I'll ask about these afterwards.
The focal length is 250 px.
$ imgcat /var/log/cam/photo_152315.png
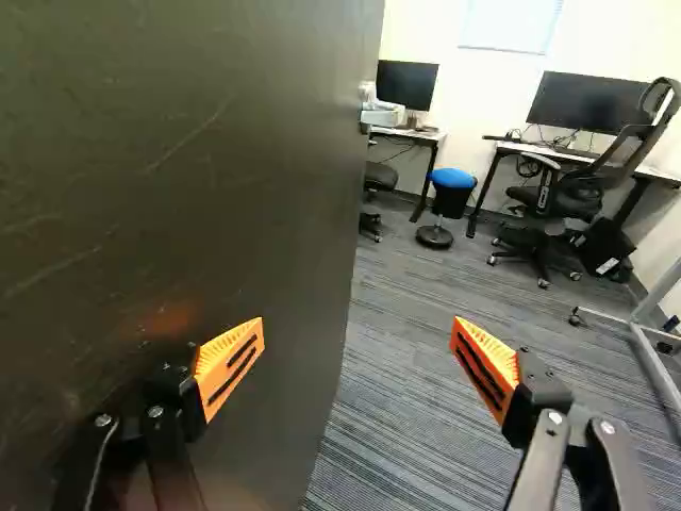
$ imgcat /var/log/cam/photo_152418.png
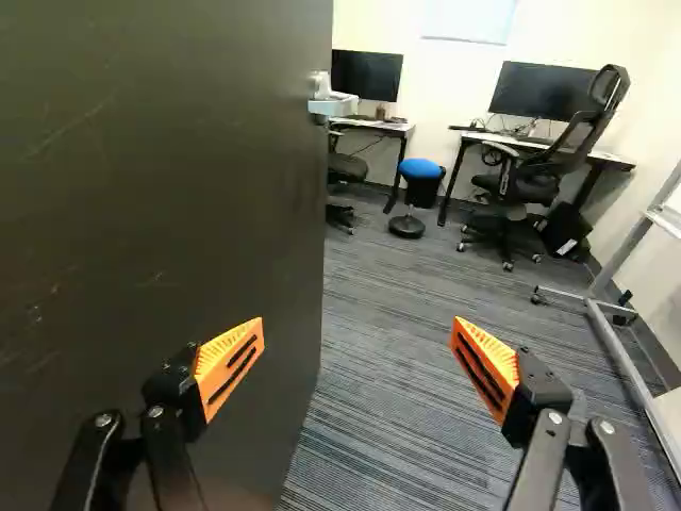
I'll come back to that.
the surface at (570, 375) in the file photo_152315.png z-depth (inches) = 46.9
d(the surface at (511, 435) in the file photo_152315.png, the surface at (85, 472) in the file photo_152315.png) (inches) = 6.6
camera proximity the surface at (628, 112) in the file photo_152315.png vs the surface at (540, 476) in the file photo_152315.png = surface at (540, 476) in the file photo_152315.png
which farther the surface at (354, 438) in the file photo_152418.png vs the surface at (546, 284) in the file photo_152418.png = surface at (546, 284) in the file photo_152418.png
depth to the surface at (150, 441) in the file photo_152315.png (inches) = 3.6
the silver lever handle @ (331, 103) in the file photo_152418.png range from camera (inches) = 15.3
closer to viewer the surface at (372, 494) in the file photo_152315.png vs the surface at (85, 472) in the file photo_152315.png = surface at (85, 472) in the file photo_152315.png
